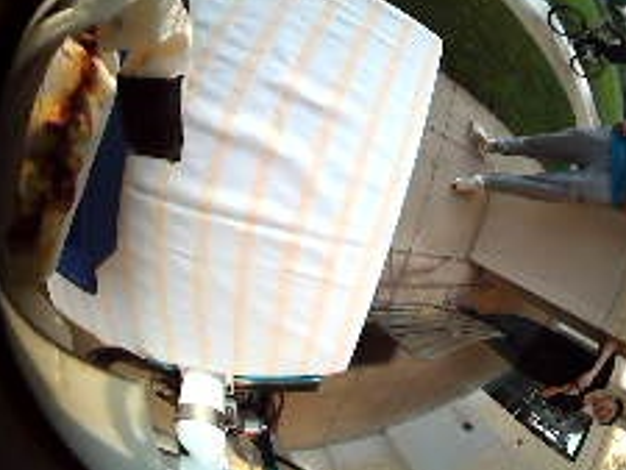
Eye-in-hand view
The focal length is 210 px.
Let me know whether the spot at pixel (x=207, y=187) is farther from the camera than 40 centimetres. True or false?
false
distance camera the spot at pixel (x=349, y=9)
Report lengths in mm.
I'd say 197 millimetres.
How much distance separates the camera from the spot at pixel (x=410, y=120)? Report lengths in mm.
The camera is 275 millimetres from the spot at pixel (x=410, y=120).
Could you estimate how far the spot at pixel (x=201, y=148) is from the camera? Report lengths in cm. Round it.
Looks like 24 centimetres.
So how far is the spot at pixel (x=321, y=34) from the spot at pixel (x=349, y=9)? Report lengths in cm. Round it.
Around 7 centimetres.
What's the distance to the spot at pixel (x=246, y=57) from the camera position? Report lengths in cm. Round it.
Approximately 21 centimetres.
